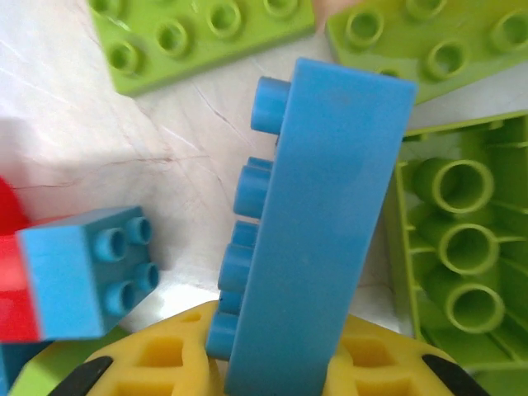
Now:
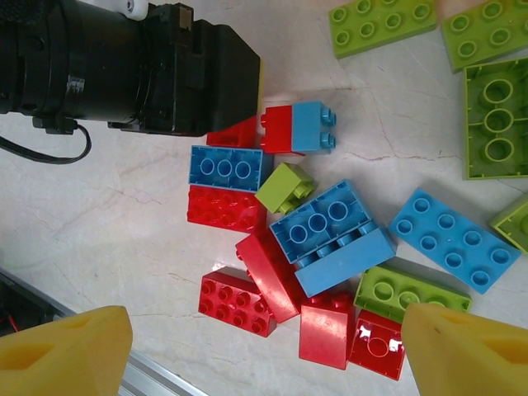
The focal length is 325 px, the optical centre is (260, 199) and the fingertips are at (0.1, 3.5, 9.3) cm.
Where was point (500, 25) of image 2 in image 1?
[444, 35]
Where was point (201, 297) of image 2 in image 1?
out of view
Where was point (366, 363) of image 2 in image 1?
out of view
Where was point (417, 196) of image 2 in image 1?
out of view
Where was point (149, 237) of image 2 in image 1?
out of view
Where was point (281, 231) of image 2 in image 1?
out of view
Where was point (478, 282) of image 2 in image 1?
out of view
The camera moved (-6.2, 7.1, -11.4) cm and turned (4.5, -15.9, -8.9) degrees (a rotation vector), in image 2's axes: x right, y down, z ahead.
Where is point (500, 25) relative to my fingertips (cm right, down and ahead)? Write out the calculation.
Same point in image 1: (444, 35)
Lens distortion: small
Corrected for the turn = (444, 35) rotated by (-4.5, 15.9, 8.9) degrees = (608, 74)
Disparity in x = 608 − 500 = 108 px
Pixels from centre = 608 − 260 = 348 px
Depth = (focal length × move right − pixels from centre × move ahead) / disparity = (325 × (-6.2) − 348 × (-11.4)) / 108 = (-2015 − (-3967.2)) / 108 = 1952.2 / 108 = 18.1 cm
Right of the camera = (x − centre x) × depth / focal length = (500 − 260) × 18.1 / 325 = 13.4 cm
Down from the camera = (y − centre y) × depth / focal length = (25 − 199) × 18.1 / 325 = -9.7 cm
From the fingertips = (right, down, depth) − fingertips = (13.4, -9.7, 18.1) − (0.1, 3.5, 9.3) = (13.3, -13.2, 8.8) cm
If I closed now, would that point be between the fingertips? no
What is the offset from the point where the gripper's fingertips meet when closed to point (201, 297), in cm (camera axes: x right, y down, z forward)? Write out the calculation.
Same point in image 1: out of view, so can't triangulate
Depth ≈ 26.8 cm
Right of the camera = (x − centre x) × depth / focal length = (201 − 260) × 26.8 / 325 = -4.9 cm
Down from the camera = (y − centre y) × depth / focal length = (297 − 199) × 26.8 / 325 = 8.1 cm
From the fingertips = (right, down, depth) − fingertips = (-4.9, 8.1, 26.8) − (0.1, 3.5, 9.3) = (-5.0, 4.6, 17.5) cm
If I closed now, would that point be between the fingertips? no
